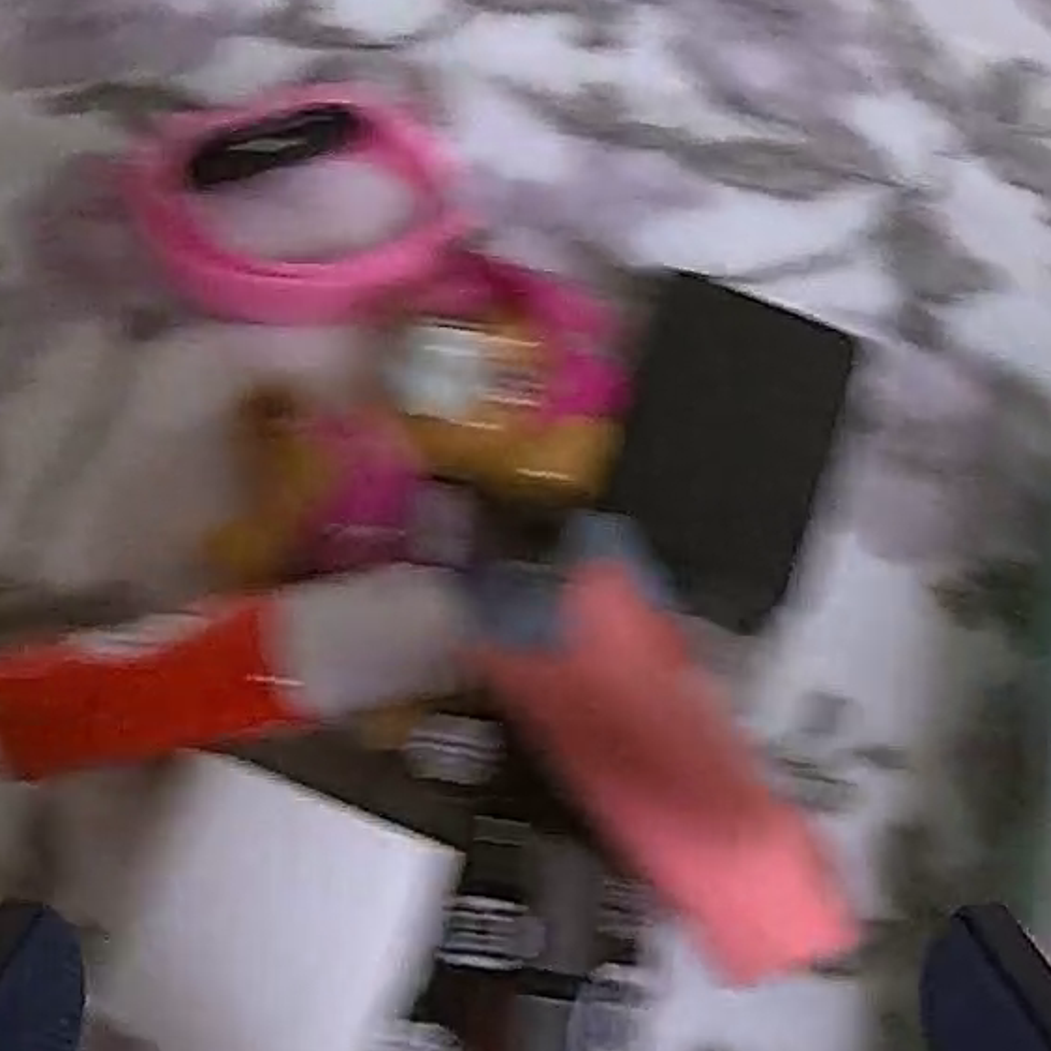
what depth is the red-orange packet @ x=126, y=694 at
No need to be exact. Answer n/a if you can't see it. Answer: approximately 16 cm
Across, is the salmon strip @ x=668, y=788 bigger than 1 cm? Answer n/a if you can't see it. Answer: yes
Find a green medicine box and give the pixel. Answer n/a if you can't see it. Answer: n/a
